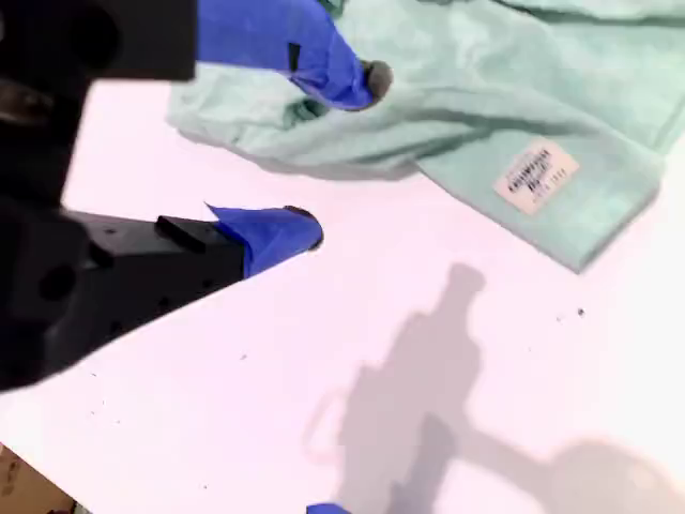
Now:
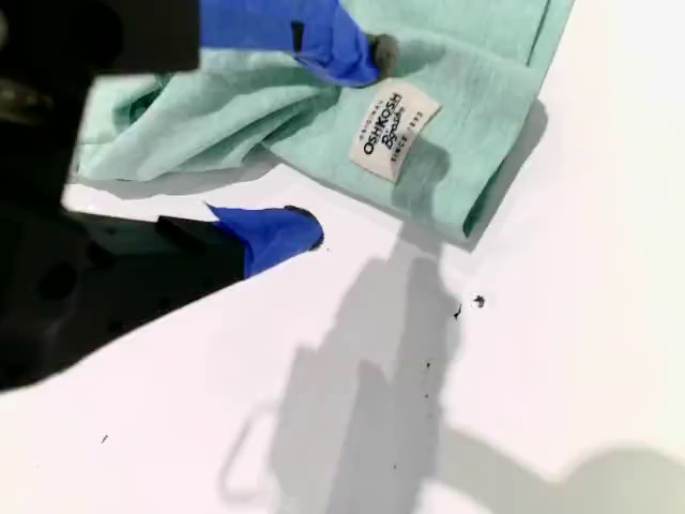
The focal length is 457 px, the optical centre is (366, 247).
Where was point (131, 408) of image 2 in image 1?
[263, 307]
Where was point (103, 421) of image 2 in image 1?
[238, 314]
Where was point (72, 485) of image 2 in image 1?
[214, 358]
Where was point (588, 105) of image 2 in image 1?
out of view
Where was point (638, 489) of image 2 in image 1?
out of view
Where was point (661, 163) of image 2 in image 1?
out of view
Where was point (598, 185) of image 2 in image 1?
out of view
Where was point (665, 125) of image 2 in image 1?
out of view
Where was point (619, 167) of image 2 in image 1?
out of view
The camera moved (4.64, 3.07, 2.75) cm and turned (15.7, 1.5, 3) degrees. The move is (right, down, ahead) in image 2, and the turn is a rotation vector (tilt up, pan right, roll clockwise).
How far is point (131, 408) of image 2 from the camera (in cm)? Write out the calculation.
Match in image 1: (263, 307)
Lens distortion: too large to triangulate
Depth by eye ≈ 21.9 cm
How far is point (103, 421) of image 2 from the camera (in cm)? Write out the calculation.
Match in image 1: (238, 314)
Lens distortion: too large to triangulate
Depth by eye ≈ 22.8 cm
